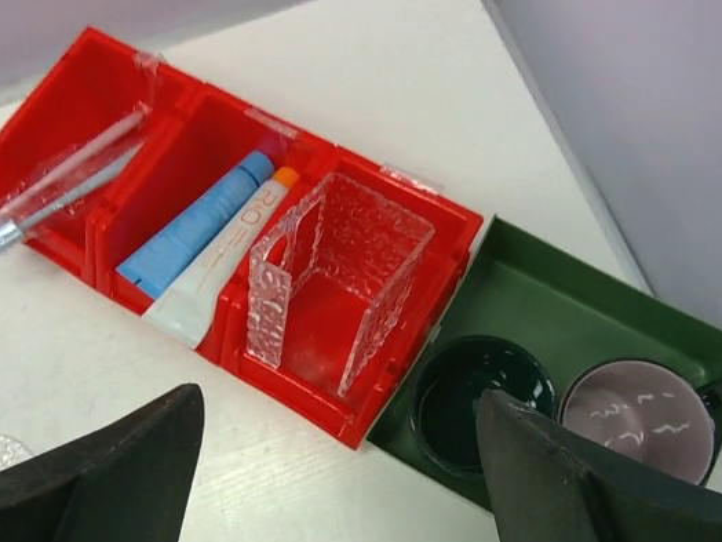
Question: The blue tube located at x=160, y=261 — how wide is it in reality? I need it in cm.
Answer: 3.2 centimetres

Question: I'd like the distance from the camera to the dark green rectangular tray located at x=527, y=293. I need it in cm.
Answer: 43.5 centimetres

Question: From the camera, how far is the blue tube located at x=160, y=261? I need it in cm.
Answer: 41.8 centimetres

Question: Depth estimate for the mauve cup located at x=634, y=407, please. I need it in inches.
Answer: 15.2 inches

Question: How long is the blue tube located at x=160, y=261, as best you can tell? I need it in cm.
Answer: 15.0 centimetres

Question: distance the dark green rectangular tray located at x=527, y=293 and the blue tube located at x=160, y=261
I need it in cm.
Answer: 29.0 centimetres

